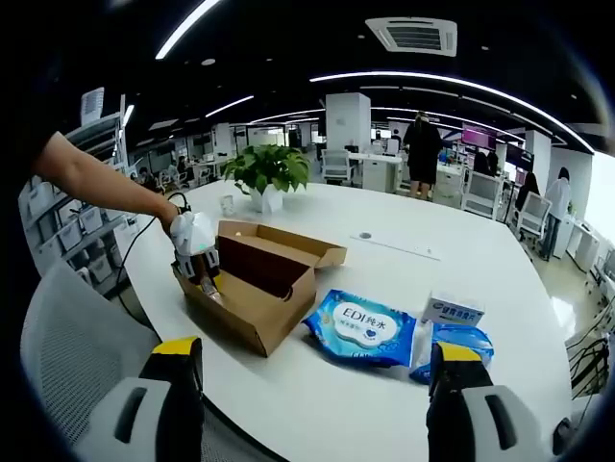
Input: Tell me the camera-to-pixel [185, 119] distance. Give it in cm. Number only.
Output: 450
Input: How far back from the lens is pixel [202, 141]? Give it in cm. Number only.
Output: 531
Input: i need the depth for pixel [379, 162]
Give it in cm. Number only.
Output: 292
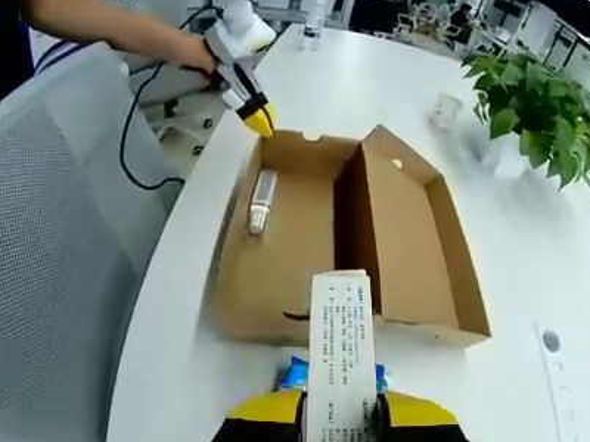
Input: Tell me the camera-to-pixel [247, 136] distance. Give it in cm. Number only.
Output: 60
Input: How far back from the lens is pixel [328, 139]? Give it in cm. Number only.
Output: 46
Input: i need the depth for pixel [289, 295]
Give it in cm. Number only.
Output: 37
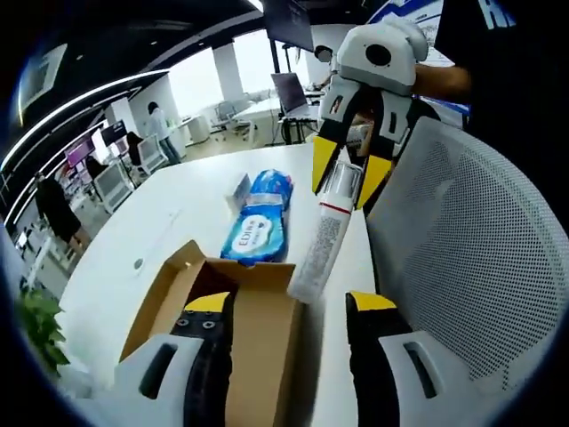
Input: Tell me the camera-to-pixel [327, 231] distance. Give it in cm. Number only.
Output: 14
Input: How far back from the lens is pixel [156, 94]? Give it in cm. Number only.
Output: 390
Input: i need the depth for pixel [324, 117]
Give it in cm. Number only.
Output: 16
